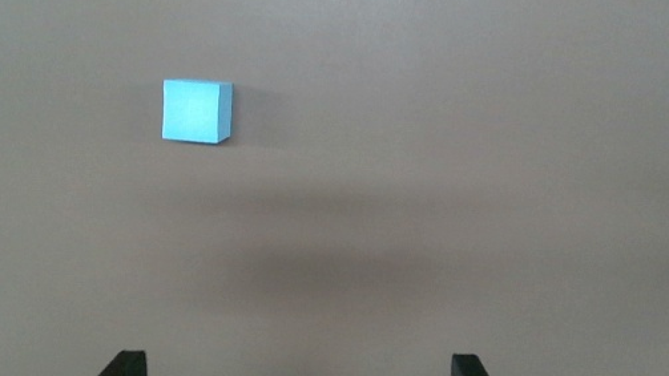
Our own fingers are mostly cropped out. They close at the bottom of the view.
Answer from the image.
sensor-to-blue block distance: 0.53 metres
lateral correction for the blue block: left 0.13 metres
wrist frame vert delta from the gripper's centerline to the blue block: up 0.09 metres
